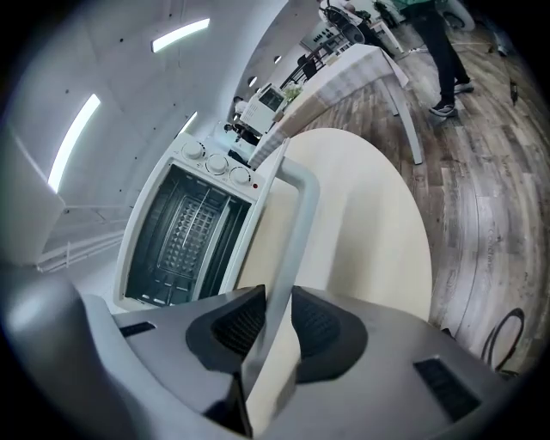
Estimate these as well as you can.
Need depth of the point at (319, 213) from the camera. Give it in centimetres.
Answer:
approximately 19.5 cm
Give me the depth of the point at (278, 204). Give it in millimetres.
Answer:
approximately 323 mm
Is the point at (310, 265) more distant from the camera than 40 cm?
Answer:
no
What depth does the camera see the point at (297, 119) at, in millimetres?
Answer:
approximately 618 mm
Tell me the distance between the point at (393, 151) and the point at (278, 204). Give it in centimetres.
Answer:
approximately 117.6 cm
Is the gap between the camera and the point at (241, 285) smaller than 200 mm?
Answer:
no
